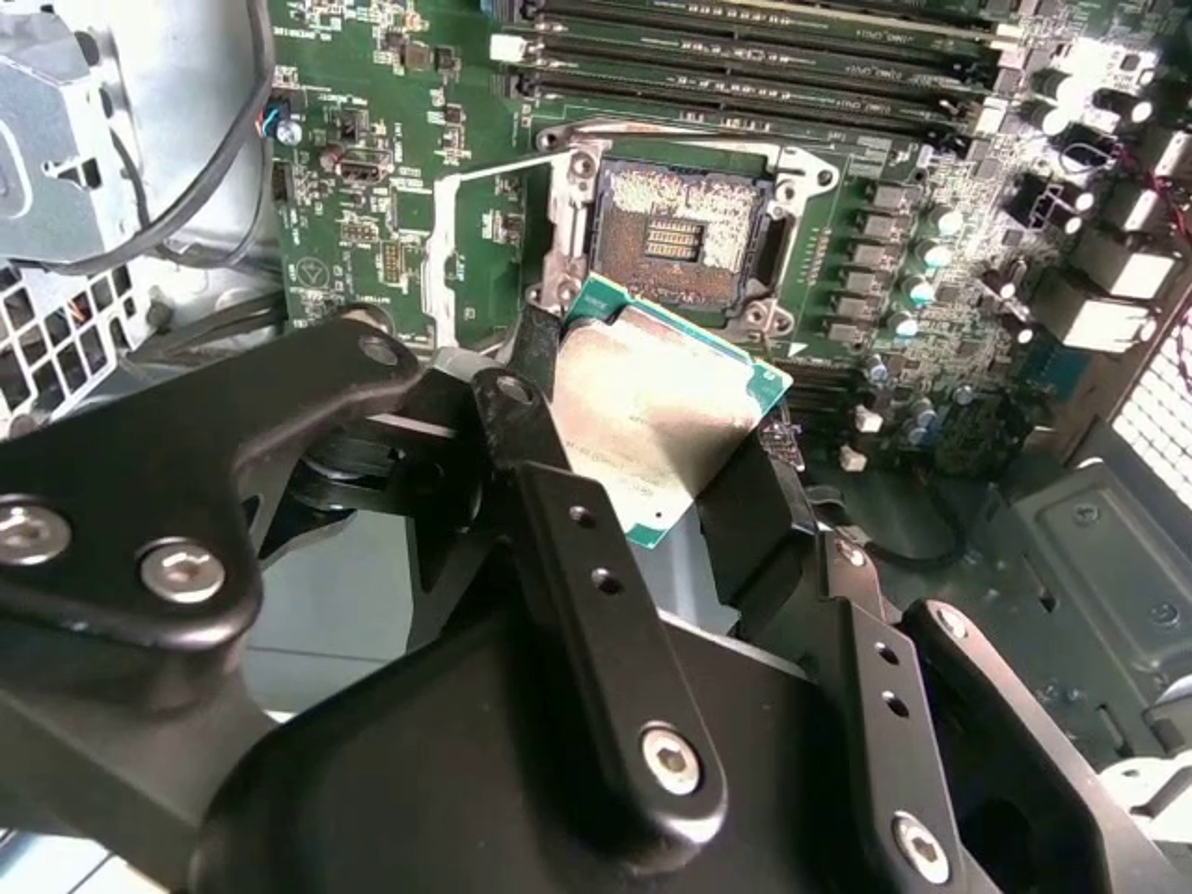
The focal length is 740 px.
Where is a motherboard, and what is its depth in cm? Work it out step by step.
Position in the image: (907, 200)
Edge pixels: (284, 237), (1178, 237)
Apparent size = 1178 - 284 = 894 px
True size ≈ 30.7 cm
Depth = focal length * true size / apparent size = 740 * 30.7 / 894 = 25.4 cm
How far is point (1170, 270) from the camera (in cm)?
23.7
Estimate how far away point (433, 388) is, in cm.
11.5
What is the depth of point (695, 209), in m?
0.256
